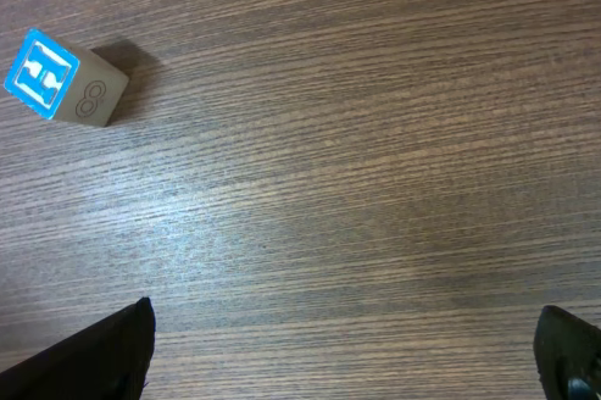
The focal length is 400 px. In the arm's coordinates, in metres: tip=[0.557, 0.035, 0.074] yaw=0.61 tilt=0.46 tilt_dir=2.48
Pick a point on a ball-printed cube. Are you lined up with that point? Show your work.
Ball-printed cube: pixel (62, 81)
Going straight down, the gripper lands at: (372, 259)
Offset right in the image ≈ -0.134 m
Offset up in the image ≈ 0.079 m
Image right, in the arm's axes = (cos(yaw), sin(yaw)) = (cos(0.61), sin(0.61)) = (0.820, 0.573)
Image up, in the arm's axes = (-sin(yaw), cos(yaw)) = (-0.573, 0.820)
Move = offset right * image right + offset up * image up = -0.134 * (0.820, 0.573) + 0.079 * (-0.573, 0.820) = (-0.155, -0.012) m
New position = tip + move = (0.557, 0.035) + (-0.155, -0.012) = (0.402, 0.023) m
Length of the move = sqrt((-0.155)^2 + (-0.012)^2) = 0.155 m
Lined up (within 0.02 m)? 0.155 >= 0.02, so no
